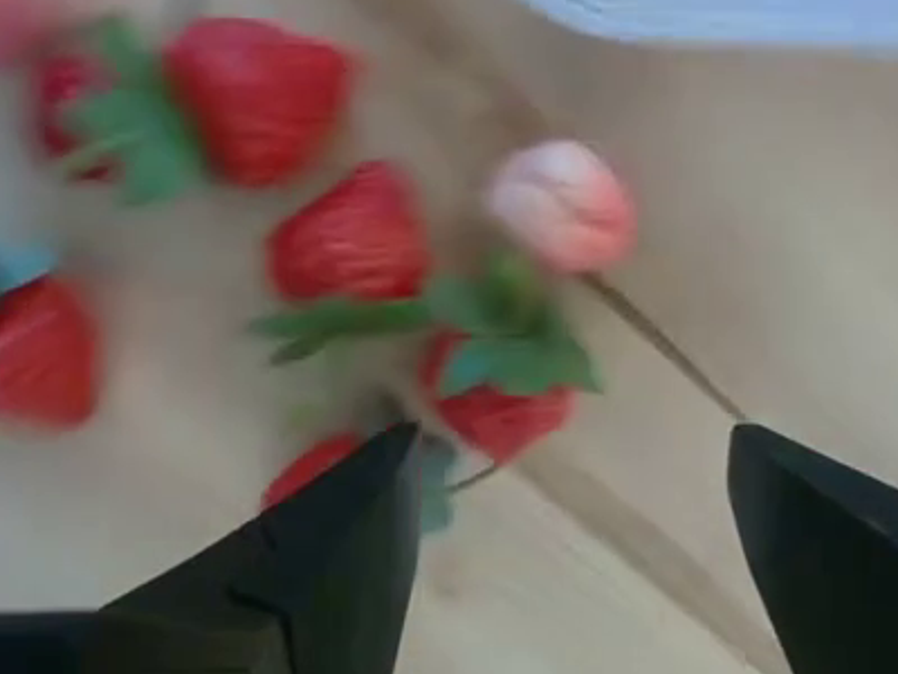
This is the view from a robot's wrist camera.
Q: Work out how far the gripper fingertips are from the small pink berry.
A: 5.2 cm
